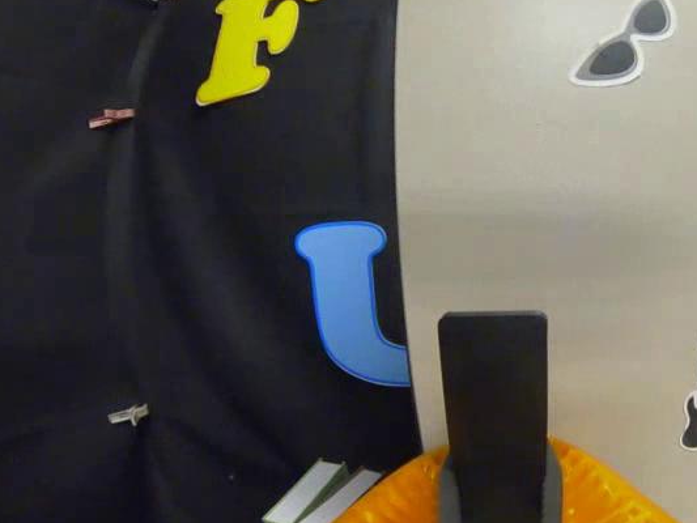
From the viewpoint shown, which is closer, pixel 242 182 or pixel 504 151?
pixel 504 151

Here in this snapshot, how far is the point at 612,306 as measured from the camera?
0.12 meters

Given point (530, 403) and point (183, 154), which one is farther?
point (183, 154)

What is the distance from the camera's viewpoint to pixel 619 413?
4.72 inches

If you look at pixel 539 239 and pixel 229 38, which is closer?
pixel 539 239

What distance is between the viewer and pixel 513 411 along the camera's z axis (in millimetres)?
108

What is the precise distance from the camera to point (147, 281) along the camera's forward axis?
2.620ft

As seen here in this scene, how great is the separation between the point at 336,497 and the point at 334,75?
70.0 centimetres

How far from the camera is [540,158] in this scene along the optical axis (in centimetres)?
12.6

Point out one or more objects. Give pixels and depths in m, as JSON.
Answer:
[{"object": "books", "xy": [318, 494], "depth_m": 0.465}, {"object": "door", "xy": [676, 207], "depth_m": 0.107}]

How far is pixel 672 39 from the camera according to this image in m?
0.10

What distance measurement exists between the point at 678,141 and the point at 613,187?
0.104 ft

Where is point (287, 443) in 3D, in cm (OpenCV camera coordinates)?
(-14.9, 40.0, 76.5)

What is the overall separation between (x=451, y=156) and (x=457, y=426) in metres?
0.10

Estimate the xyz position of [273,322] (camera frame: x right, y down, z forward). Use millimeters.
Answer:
(-135, 117, 724)

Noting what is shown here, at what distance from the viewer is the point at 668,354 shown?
0.11 metres

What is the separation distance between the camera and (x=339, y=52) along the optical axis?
63.5 cm

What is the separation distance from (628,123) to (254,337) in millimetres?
722
